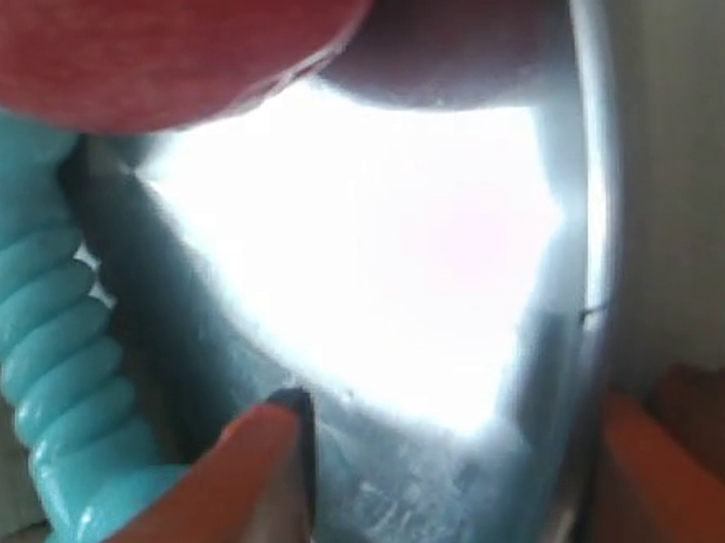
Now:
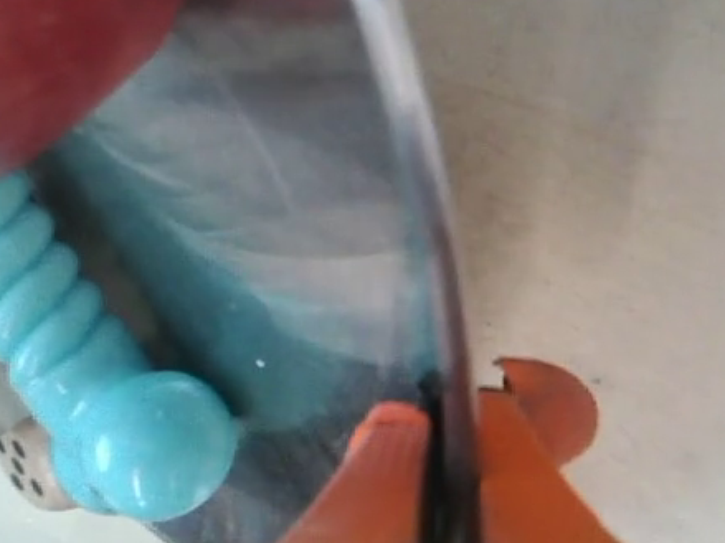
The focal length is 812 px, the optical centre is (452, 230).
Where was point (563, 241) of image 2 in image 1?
out of view
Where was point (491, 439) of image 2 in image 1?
on the gripper
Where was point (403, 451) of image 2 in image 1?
on the gripper
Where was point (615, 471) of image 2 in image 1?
out of view
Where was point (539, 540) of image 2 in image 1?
on the gripper
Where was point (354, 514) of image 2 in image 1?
on the gripper
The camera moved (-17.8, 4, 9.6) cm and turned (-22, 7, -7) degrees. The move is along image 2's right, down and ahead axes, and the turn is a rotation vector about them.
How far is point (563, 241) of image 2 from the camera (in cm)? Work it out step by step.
Match in image 1: out of view, so can't triangulate
Estimated depth ≈ 17.0 cm
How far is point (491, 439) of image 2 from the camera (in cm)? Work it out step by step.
Match in image 1: it moves with the camera, so can't triangulate
Estimated depth ≈ 10.0 cm
